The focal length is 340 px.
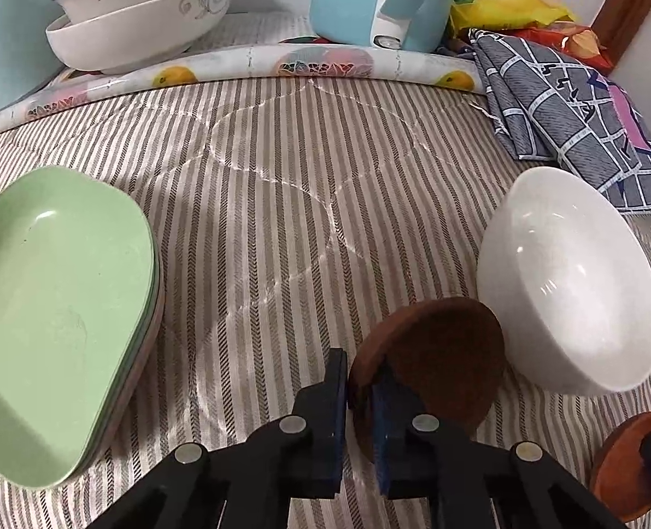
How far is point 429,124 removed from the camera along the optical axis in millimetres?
241

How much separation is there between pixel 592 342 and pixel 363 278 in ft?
0.457

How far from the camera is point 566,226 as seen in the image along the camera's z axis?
6.21 inches

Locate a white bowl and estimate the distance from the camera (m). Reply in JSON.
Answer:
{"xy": [569, 282], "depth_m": 0.161}

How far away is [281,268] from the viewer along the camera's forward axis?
6.58 inches

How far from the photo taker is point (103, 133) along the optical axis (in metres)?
0.203

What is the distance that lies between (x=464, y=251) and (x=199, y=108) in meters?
0.211

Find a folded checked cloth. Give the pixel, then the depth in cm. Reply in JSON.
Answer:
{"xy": [569, 107], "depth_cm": 18.8}

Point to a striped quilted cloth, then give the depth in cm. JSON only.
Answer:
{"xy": [263, 200], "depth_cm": 18.6}

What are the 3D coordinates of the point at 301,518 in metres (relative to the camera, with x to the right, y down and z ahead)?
(-0.013, 0.106, 0.112)

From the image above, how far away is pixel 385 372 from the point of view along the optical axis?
0.101m

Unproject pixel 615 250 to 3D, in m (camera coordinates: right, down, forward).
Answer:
(0.172, -0.010, 0.145)

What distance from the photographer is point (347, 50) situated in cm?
23.5

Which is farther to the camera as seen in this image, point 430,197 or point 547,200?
point 430,197

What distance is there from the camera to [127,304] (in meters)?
0.109

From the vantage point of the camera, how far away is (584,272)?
0.157 metres

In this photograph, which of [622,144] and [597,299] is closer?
[597,299]

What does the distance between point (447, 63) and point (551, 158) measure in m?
0.125

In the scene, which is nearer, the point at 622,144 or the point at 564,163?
the point at 564,163

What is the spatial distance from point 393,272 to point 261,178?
0.312 feet

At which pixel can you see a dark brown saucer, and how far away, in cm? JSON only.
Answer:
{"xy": [438, 358], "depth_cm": 12.4}
